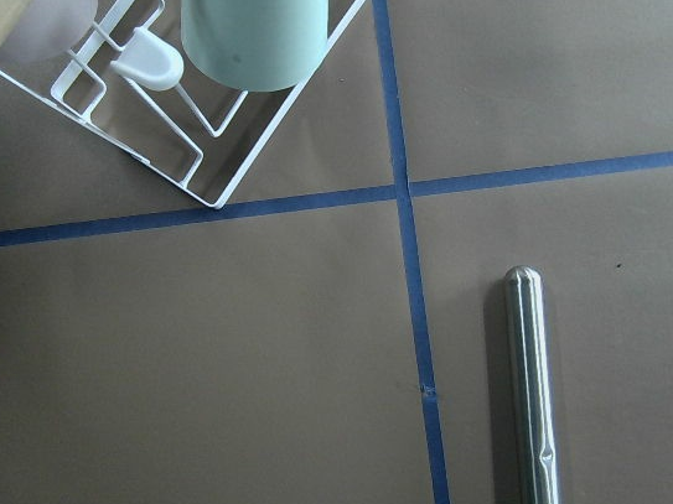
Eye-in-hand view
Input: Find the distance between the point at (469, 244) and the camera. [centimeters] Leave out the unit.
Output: 37.6
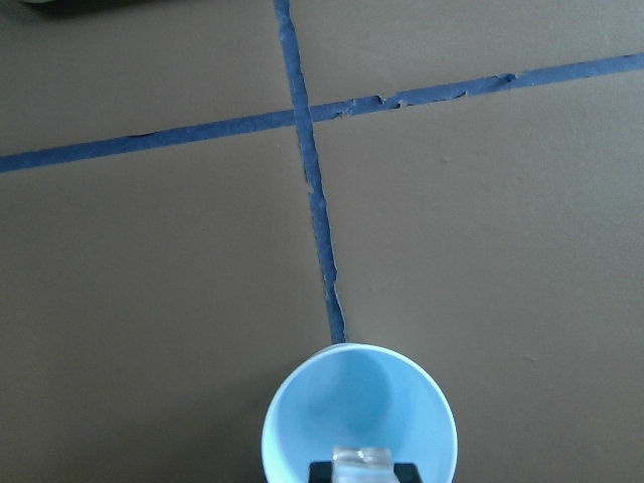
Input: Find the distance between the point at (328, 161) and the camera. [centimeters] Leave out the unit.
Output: 27.6
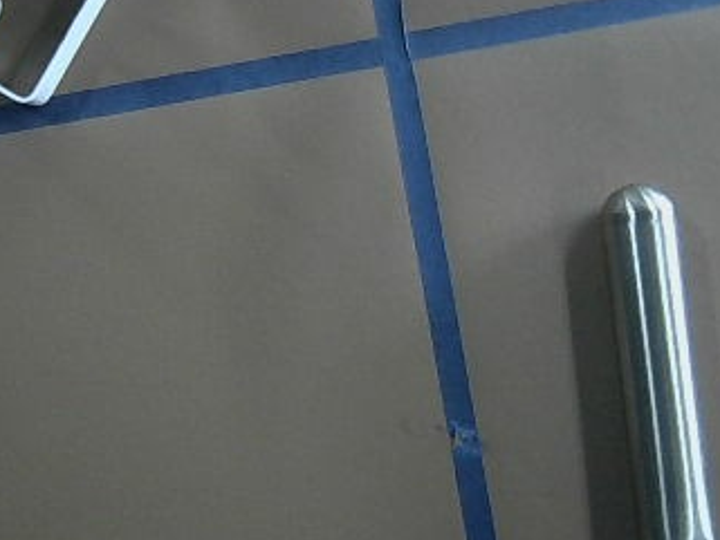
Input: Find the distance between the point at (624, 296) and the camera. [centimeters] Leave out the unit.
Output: 33.8
